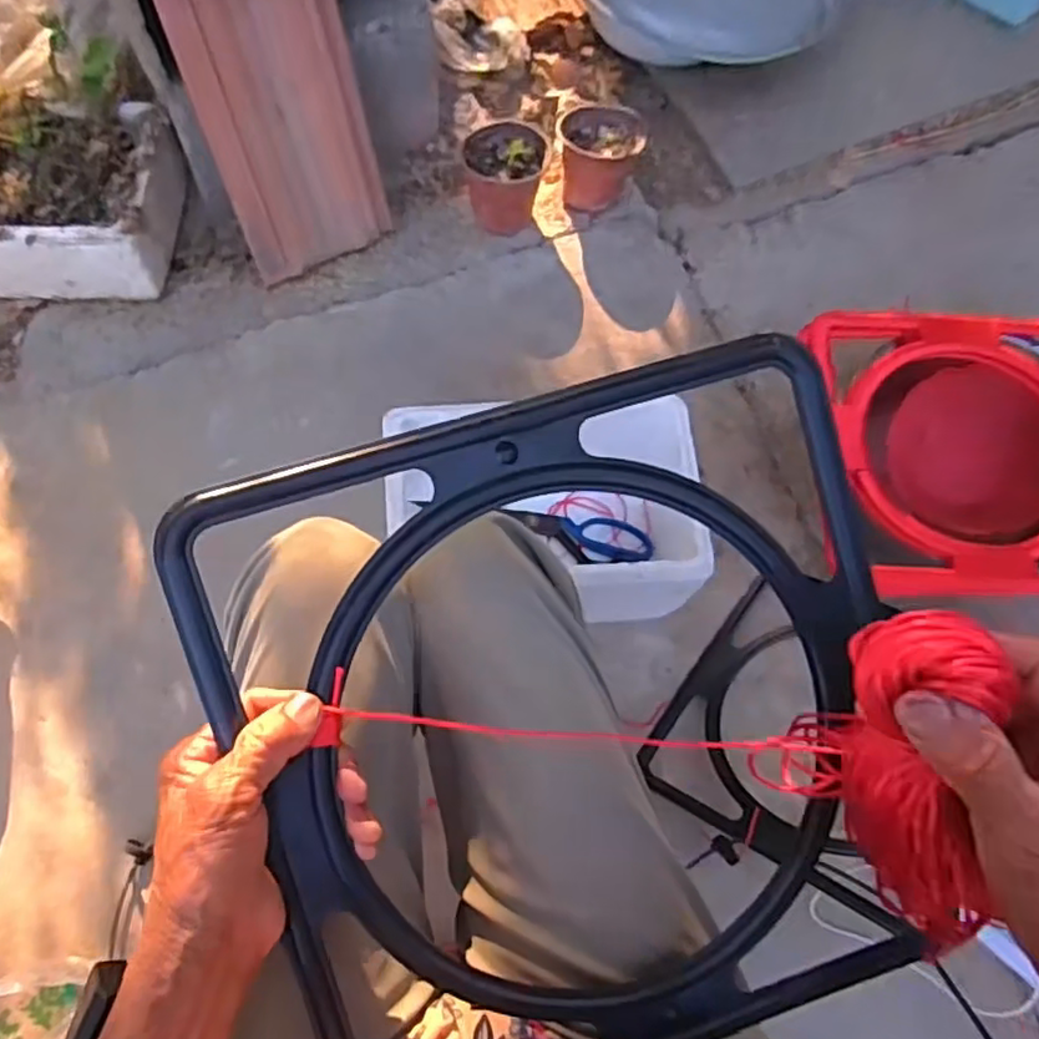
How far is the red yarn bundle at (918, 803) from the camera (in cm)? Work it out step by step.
Opposite edges: (955, 613), (933, 947)
Physical size ≈ 13.3 cm
Size in pixels = sqrt((955 - 933)^2 + (947 - 613)^2) = 335 px
Focal length ≈ 770 px
Distance = focal length * physical size / size in pixels = 770 * 13.3 / 335 = 30.6 cm
